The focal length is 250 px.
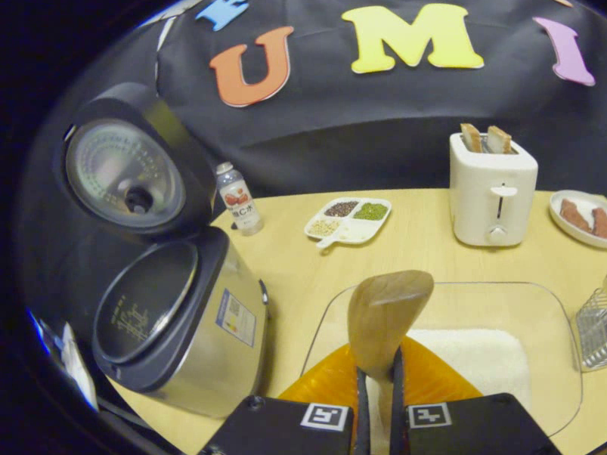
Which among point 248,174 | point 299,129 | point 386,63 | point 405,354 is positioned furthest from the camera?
point 248,174

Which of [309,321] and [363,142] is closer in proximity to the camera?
[309,321]

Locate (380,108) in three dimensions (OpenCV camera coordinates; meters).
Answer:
(0.179, -0.369, 0.560)

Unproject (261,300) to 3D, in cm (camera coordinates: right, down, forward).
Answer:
(-6.1, 10.7, 31.2)

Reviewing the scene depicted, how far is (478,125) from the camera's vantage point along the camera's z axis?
46.7cm

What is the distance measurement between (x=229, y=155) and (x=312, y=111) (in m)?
0.342

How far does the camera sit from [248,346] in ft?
0.767

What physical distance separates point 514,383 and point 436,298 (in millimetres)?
170

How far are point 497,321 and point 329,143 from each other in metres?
0.640

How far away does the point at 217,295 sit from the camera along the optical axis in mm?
221

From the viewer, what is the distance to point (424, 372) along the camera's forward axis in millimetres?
80

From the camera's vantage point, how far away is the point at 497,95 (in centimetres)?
39.4

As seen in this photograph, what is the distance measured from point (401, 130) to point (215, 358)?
668 millimetres

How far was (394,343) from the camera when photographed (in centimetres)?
8.5

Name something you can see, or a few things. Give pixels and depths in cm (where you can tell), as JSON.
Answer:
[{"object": "wooden table", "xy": [420, 250], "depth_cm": 36.8}, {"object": "open rice cooker", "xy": [182, 330], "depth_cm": 16.8}, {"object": "white toaster", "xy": [491, 186], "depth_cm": 25.0}, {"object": "clear rice container", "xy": [495, 323]}, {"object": "wooden spoon", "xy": [386, 318], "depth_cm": 8.0}, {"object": "small bottle", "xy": [238, 197], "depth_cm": 52.9}]

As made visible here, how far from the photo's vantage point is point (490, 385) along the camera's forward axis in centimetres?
13.8

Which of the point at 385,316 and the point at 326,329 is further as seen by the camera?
the point at 326,329

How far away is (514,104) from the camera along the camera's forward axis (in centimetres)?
38.1
